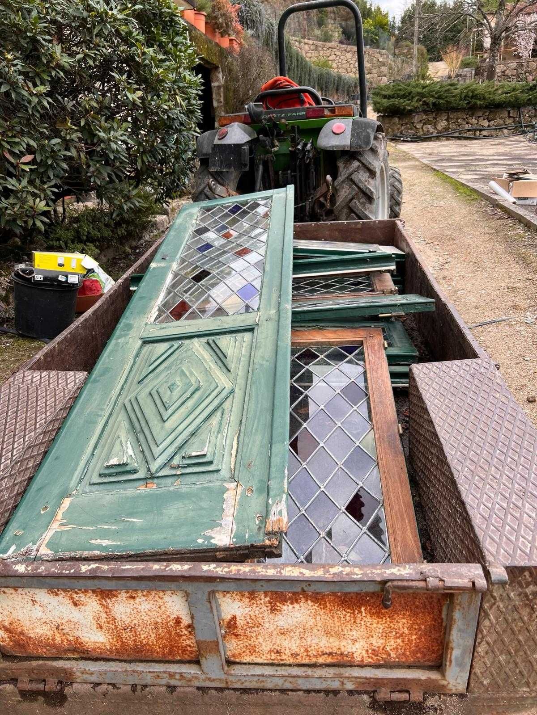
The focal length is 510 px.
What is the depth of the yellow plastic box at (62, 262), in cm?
369.4
